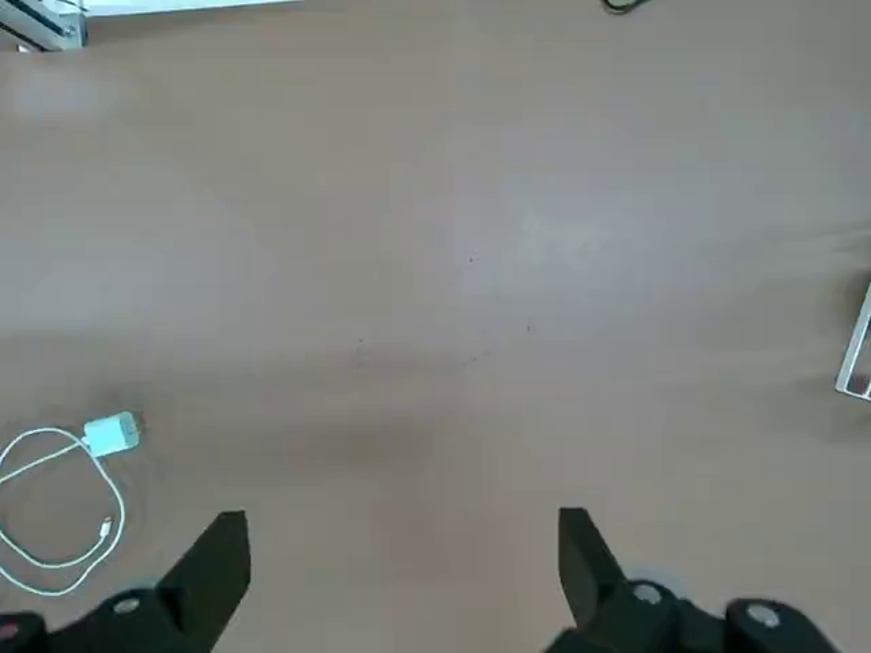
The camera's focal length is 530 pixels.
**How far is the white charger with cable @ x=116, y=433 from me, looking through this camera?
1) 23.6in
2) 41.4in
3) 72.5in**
1

